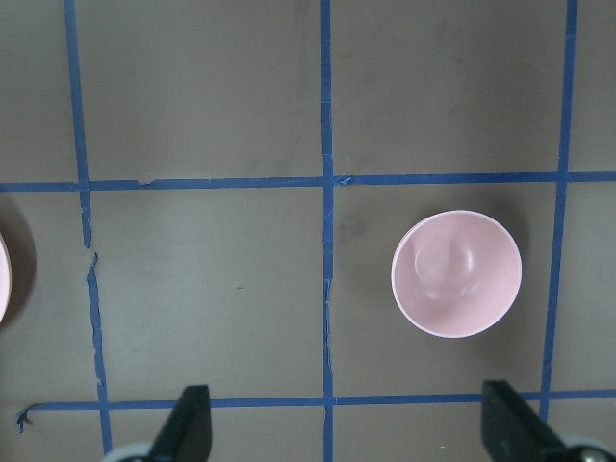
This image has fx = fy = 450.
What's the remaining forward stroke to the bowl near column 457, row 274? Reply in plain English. 29.9 cm more.
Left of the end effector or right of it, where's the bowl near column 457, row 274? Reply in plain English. Confirmed: right.
